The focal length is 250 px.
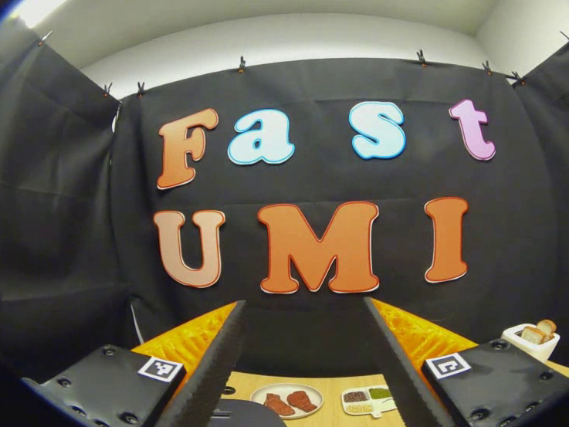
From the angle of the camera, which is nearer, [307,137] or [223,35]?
[307,137]

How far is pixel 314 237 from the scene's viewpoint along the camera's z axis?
711 millimetres

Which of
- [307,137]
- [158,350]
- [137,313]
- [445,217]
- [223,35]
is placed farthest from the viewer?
[223,35]

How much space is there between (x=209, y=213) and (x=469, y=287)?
0.88 metres

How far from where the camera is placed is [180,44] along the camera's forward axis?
1132mm

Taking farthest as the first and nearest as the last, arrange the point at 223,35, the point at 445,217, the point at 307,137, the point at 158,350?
the point at 223,35, the point at 307,137, the point at 445,217, the point at 158,350

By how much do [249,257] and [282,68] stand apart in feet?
2.80

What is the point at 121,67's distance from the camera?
1145mm

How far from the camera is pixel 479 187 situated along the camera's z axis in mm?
607

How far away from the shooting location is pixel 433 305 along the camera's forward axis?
0.57 metres

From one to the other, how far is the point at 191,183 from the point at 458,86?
115.4 cm

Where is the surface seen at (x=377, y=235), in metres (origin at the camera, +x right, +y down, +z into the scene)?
(0.269, 0.077, 0.678)

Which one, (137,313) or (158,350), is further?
(137,313)

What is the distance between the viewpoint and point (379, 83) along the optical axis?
75.3 cm

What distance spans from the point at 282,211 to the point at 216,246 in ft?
0.88

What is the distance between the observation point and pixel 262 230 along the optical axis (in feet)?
2.50

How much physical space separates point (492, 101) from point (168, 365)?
120.1 cm

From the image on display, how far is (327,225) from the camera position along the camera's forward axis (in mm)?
710

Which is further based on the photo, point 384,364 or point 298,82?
point 298,82

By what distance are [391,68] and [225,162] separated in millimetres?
777

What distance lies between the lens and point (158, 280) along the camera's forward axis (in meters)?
0.92

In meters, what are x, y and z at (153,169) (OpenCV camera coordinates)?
(-0.564, -0.203, 0.936)

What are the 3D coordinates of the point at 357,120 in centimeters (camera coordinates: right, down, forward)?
(23.9, -34.9, 74.2)
